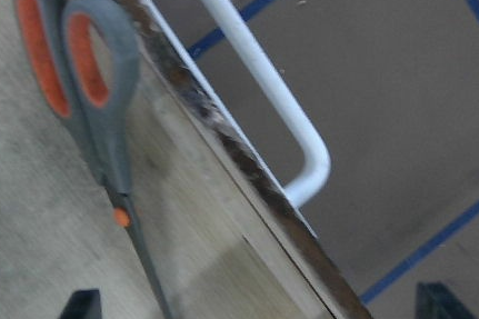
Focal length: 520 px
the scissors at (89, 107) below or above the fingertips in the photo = Above.
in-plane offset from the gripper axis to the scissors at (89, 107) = Left: 0.066 m; up: 0.053 m.
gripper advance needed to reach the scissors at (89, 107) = 0.063 m.
